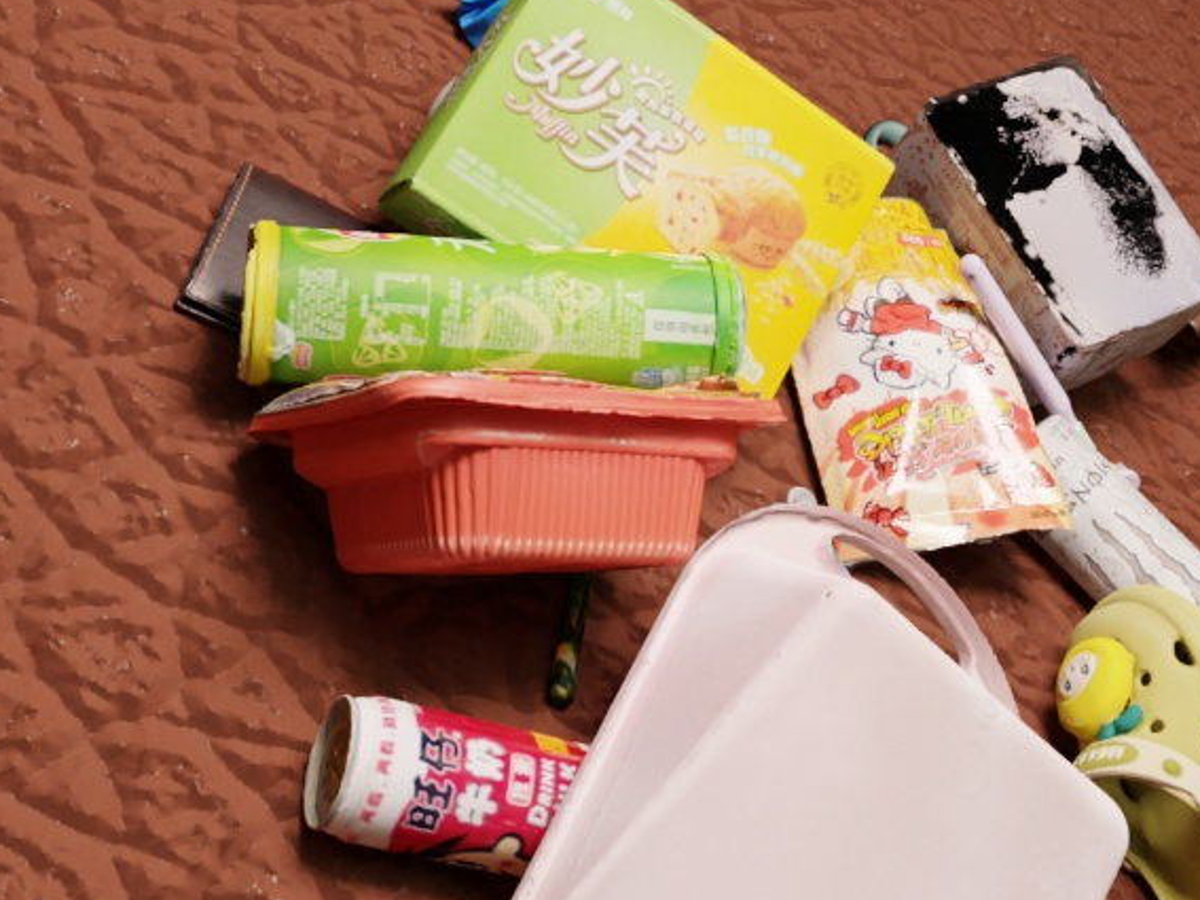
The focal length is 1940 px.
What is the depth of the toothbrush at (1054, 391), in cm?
106.0
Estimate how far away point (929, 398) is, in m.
0.994
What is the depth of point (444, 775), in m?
0.714
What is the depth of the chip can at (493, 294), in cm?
85.6
